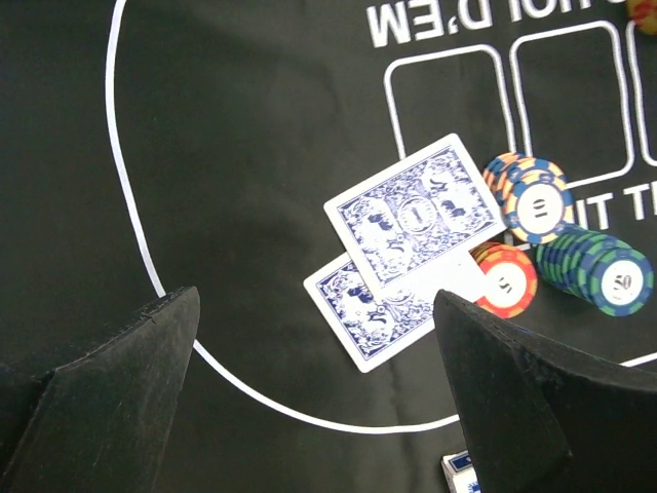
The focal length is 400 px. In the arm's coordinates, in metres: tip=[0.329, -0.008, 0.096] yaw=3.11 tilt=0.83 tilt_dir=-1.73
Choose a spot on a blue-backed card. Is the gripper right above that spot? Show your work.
Blue-backed card: at (427, 210)
Spot straight below the gripper: (296, 273)
Offset right in the image ≈ 0.074 m
Offset up in the image ≈ 0.037 m
Image right, in the arm's axes = (cos(yaw), sin(yaw)) = (cos(3.11), sin(3.11)) = (-1.000, 0.032)
Image up, in the arm's axes = (-sin(yaw), cos(yaw)) = (-0.032, -1.000)
Move = offset right × image right + offset up × image up = 0.074 × (-1.000, 0.032) + 0.037 × (-0.032, -1.000) = (-0.075, -0.035) m
New position = tip + move = (0.329, -0.008) + (-0.075, -0.035) = (0.254, -0.043) m
Distance to move = √((-0.075)² + (-0.035)²) = 0.083 m
Lined up (within 0.02 m)? 0.083 ≥ 0.02, so no
